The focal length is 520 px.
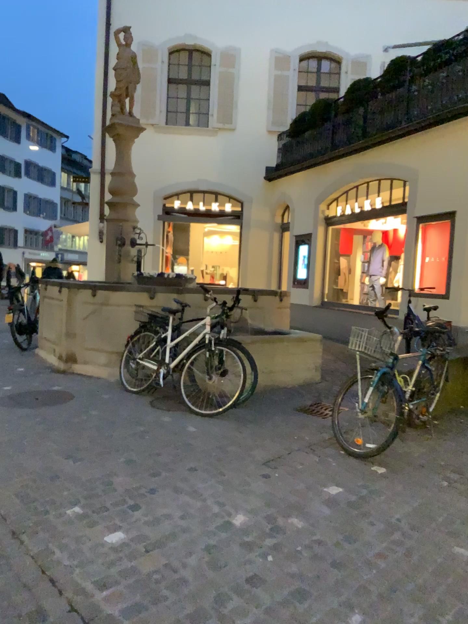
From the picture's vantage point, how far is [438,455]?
380 centimetres

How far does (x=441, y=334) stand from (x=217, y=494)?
2.22 meters

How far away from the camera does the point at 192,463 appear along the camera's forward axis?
3.59m

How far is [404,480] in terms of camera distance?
338 cm

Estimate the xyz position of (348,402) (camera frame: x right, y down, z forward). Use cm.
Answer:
(89, 75, 400)

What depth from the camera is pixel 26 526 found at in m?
2.72

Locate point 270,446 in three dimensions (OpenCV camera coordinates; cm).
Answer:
(29, 107, 395)

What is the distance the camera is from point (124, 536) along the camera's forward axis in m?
2.63

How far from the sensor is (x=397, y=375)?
12.3 ft

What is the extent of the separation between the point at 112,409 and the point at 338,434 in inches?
80.4

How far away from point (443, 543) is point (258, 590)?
1022mm

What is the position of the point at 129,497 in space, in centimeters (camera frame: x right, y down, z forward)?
(-61, 113, 306)

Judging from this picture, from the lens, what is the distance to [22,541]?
2.57 m

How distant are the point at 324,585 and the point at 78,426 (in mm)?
2593

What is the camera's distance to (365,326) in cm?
407

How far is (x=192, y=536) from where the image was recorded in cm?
264

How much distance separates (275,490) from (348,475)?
557 millimetres
